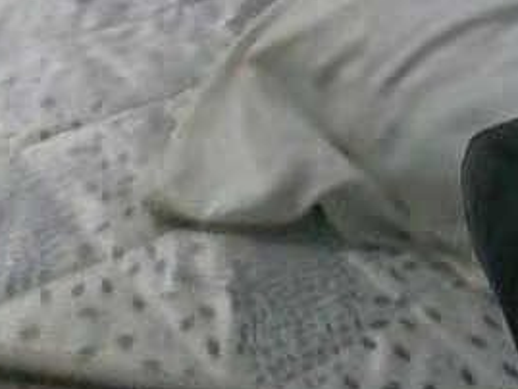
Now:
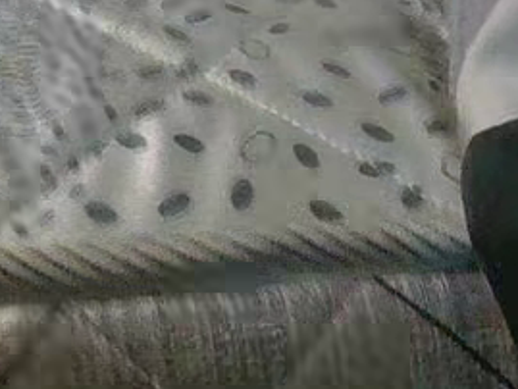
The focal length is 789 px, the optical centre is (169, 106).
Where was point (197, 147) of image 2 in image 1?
[407, 357]
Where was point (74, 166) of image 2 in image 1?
[339, 353]
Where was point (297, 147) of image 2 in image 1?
[464, 371]
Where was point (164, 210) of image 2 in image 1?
out of view
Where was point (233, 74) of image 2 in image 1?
[431, 312]
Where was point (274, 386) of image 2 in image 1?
out of view
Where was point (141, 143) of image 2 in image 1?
[376, 347]
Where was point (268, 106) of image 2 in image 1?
[450, 340]
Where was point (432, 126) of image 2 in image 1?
out of view
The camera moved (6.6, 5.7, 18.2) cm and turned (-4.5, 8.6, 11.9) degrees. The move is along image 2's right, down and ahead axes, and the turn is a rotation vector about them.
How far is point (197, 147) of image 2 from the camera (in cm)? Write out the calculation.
Match in image 1: (407, 357)
Lens distortion: small
Corrected for the turn = (407, 357) rotated by (4.5, -8.6, -11.9) degrees = (317, 244)
Parallax in x = 317 − 197 = 120 px
Pixels from centre = 317 − 169 = 148 px
Depth = (focal length × move right − pixels from centre × move ahead) / parallax = (789 × 6.6 − 148 × 18.2) / 120 = (5207.4 − 2693.6) / 120 = 2513.8 / 120 = 20.9 cm
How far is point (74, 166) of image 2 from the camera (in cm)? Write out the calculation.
Match in image 1: (339, 353)
Lens distortion: small
Corrected for the turn = (339, 353) rotated by (4.5, -8.6, -11.9) degrees = (255, 255)
Parallax in x = 255 − 74 = 181 px
Pixels from centre = 255 − 169 = 86 px
Depth = (focal length × move right − pixels from centre × move ahead) / parallax = (789 × 6.6 − 86 × 18.2) / 181 = (5207.4 − 1565.2) / 181 = 3642.2 / 181 = 20.1 cm
